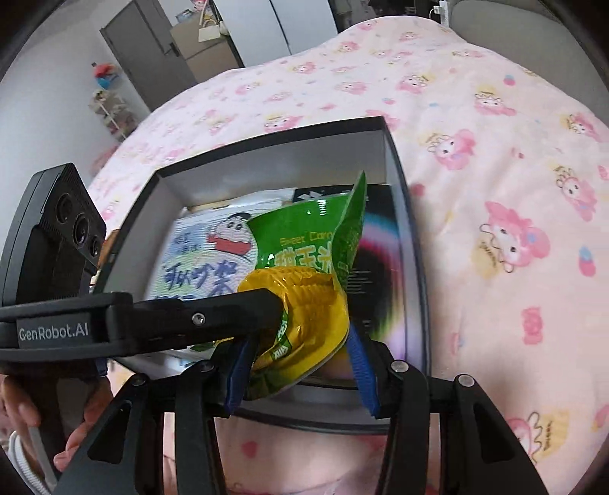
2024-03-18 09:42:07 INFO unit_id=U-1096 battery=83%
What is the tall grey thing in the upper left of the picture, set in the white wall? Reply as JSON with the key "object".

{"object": "door"}

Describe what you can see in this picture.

A black gripper reaches over a grey, dark-edged box holding colorful packages, which sits on a bed with pink cartoon-print bedding in a room with a door and cabinets behind.

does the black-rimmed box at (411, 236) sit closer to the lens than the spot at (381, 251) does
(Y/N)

Y

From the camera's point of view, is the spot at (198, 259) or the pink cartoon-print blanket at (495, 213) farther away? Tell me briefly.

The spot at (198, 259) is deeper.

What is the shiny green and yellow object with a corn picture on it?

It is a packet of sweet corn-flavored food.

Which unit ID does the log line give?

U-1096

